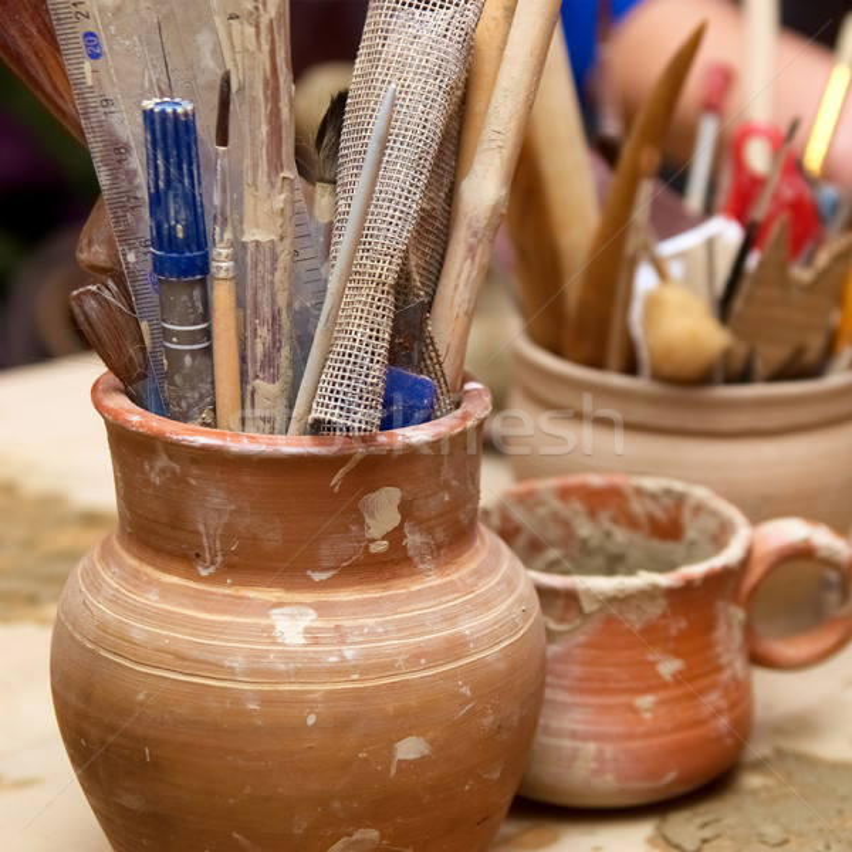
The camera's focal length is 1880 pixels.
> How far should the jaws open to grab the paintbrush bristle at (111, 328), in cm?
Width-wise, the paintbrush bristle at (111, 328) comes in at 1.1 cm.
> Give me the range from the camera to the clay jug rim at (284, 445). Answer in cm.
Along the camera's viewing axis, the clay jug rim at (284, 445) is 36.8 cm out.
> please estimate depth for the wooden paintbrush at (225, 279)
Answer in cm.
The wooden paintbrush at (225, 279) lies at roughly 37.7 cm from the camera.
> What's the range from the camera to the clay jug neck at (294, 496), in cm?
From the viewpoint of this photo, the clay jug neck at (294, 496) is 37.2 cm away.
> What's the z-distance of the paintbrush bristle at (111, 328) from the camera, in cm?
The paintbrush bristle at (111, 328) has a depth from the camera of 38.8 cm.
